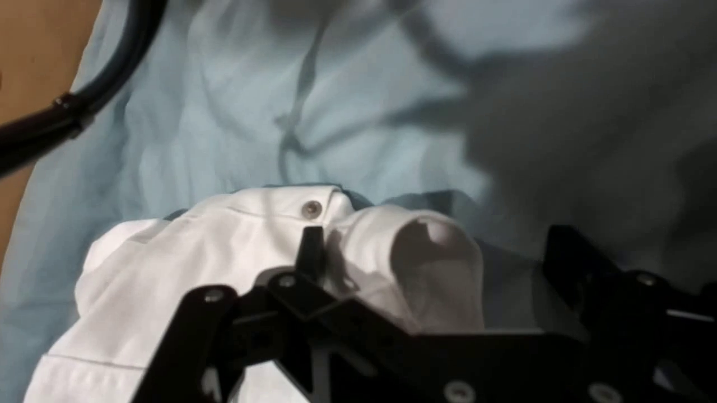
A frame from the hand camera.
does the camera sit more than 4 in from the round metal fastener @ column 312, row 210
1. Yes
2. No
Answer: 1.
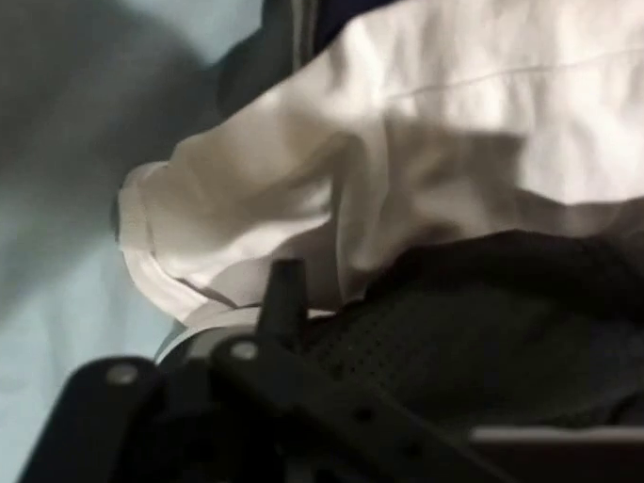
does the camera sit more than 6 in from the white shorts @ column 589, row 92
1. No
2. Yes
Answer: 2.
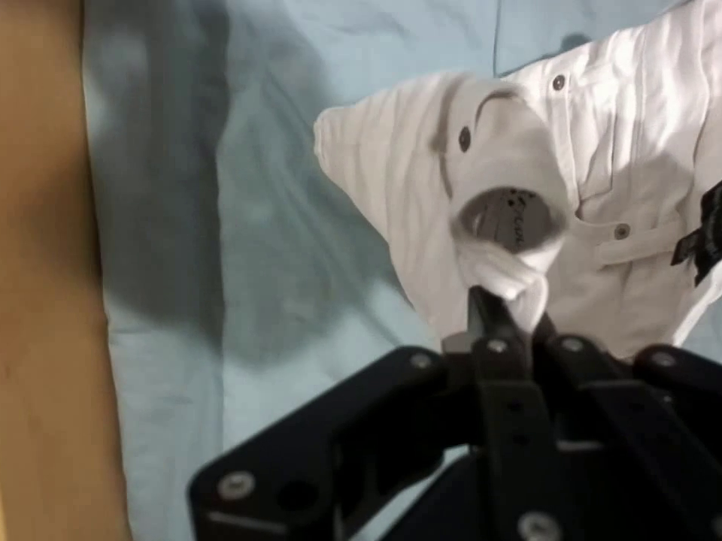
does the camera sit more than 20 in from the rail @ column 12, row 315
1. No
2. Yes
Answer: 1.
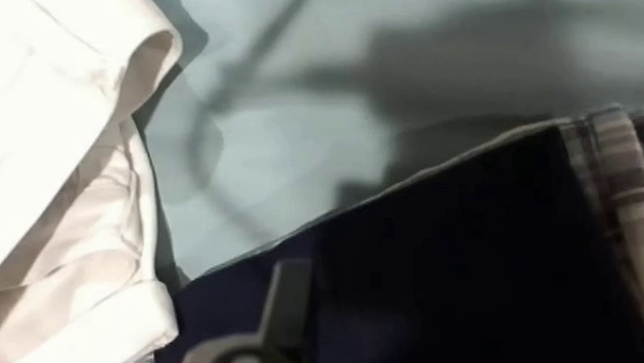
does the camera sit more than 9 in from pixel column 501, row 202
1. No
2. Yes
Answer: 2.
